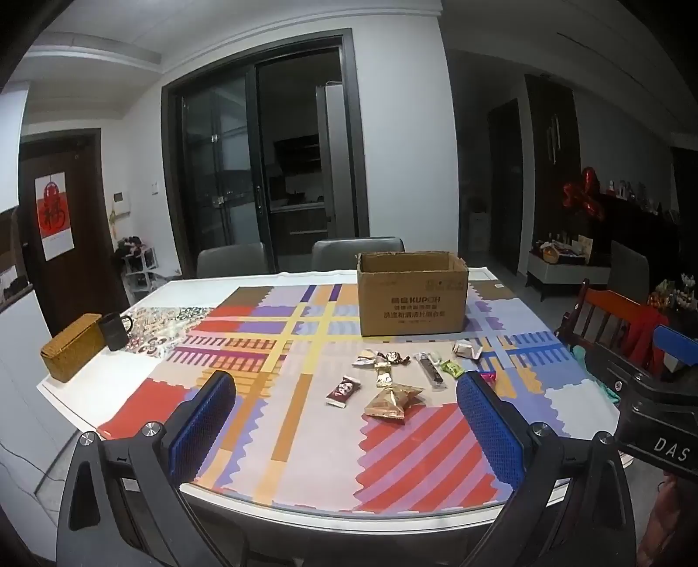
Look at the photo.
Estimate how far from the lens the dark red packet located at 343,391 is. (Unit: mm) roughly 419 millimetres
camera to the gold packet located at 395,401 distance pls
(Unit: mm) roughly 367 millimetres
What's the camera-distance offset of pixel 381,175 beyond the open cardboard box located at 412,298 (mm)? roughly 997 millimetres
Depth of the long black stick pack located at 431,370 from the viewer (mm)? roughly 449 millimetres
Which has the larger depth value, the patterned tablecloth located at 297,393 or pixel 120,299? pixel 120,299
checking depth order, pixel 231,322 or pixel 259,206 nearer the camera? pixel 231,322
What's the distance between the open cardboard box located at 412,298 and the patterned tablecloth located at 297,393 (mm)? roughly 292 millimetres
